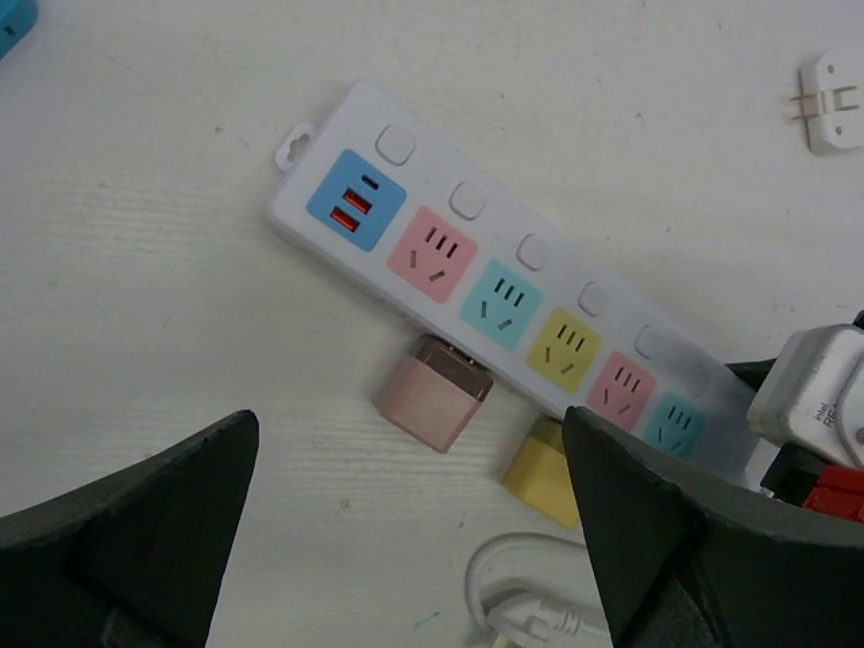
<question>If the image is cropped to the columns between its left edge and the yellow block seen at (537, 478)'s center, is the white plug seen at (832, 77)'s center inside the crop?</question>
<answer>no</answer>
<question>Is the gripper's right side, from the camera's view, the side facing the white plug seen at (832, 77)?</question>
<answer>yes</answer>
